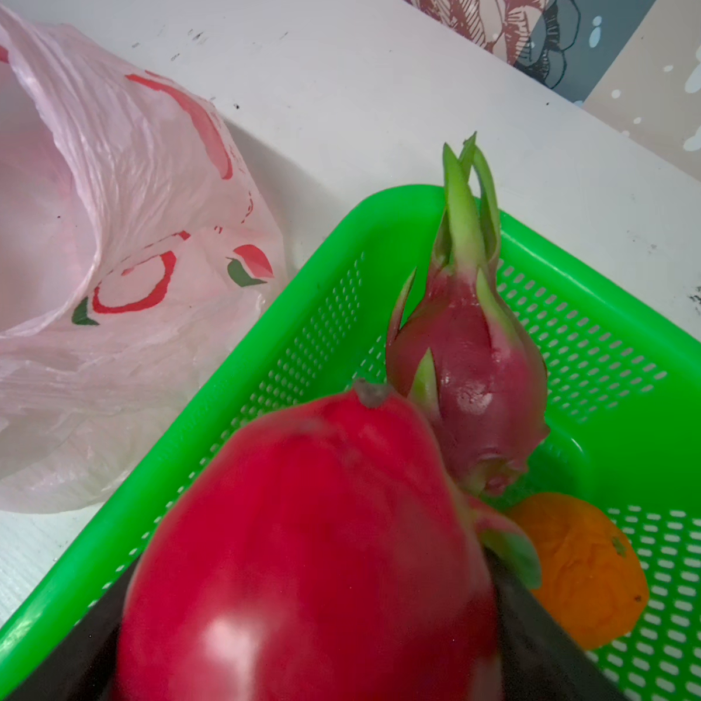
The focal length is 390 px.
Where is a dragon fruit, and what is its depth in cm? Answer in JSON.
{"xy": [464, 363], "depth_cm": 20.6}
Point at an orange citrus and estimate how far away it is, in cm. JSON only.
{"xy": [593, 592], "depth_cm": 19.2}
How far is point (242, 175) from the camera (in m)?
0.211
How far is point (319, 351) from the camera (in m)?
0.252
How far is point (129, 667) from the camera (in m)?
0.063
